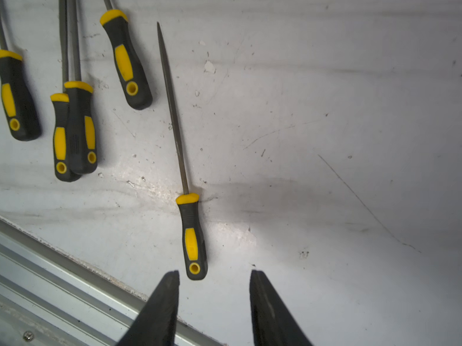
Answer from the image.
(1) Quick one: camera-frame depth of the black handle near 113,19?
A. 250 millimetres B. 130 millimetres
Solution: B
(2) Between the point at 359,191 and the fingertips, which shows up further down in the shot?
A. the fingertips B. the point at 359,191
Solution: A
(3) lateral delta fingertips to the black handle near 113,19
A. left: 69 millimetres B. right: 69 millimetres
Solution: A
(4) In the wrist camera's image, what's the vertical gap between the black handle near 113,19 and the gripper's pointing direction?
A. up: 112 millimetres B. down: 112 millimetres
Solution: A
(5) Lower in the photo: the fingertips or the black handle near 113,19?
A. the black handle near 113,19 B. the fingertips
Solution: B
